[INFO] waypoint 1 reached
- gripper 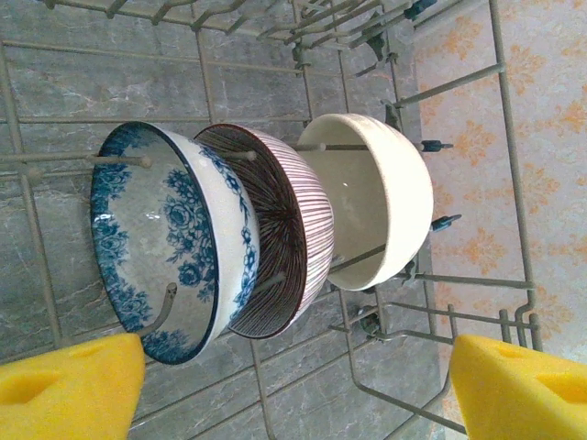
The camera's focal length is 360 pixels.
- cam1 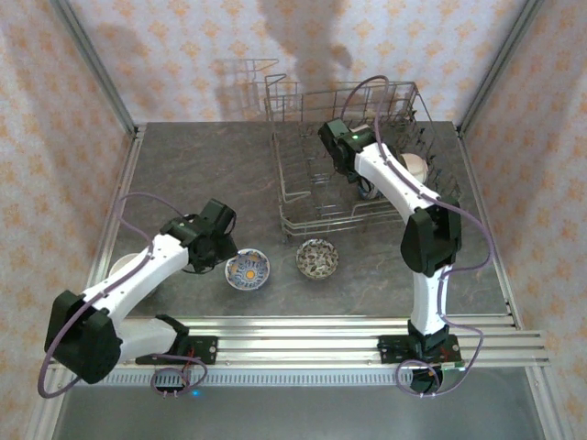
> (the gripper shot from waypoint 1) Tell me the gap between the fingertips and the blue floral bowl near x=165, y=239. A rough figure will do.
152 millimetres
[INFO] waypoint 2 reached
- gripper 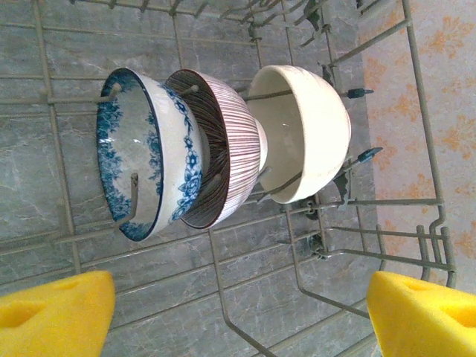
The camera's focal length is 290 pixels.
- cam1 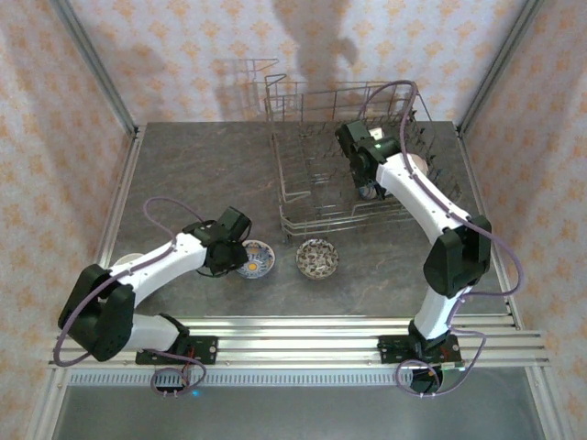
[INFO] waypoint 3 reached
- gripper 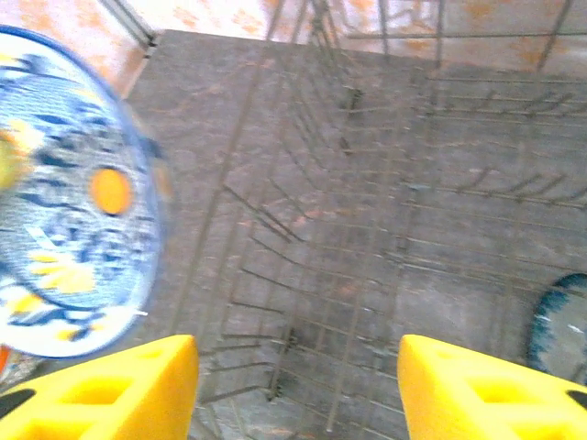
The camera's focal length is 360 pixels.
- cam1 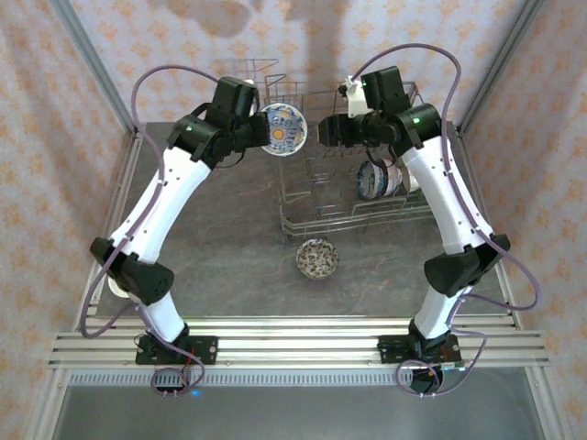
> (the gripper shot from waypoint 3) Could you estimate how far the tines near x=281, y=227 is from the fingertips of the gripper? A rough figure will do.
400 millimetres
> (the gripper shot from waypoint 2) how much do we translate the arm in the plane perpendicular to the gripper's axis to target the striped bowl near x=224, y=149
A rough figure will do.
left by 11 millimetres; up by 9 millimetres
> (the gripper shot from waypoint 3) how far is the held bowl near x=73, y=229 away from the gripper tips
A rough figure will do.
140 millimetres
